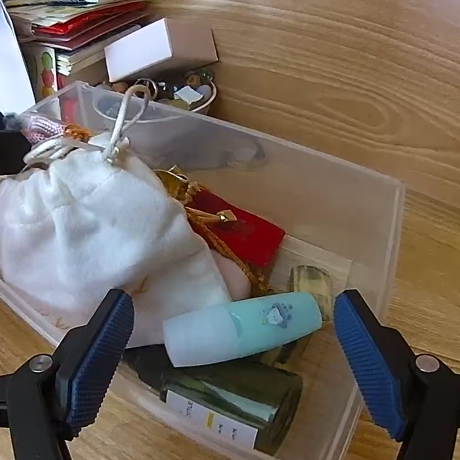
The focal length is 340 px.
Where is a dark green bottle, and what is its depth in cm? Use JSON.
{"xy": [231, 399], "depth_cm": 11.9}
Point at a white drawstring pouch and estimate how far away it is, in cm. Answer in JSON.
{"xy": [89, 230], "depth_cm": 10.8}
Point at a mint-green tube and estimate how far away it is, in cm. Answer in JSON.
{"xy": [242, 328], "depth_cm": 13.4}
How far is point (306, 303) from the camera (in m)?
0.15
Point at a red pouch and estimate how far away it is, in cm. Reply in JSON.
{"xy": [242, 227], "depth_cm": 21.4}
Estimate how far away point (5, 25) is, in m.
0.20
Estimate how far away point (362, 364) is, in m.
0.09
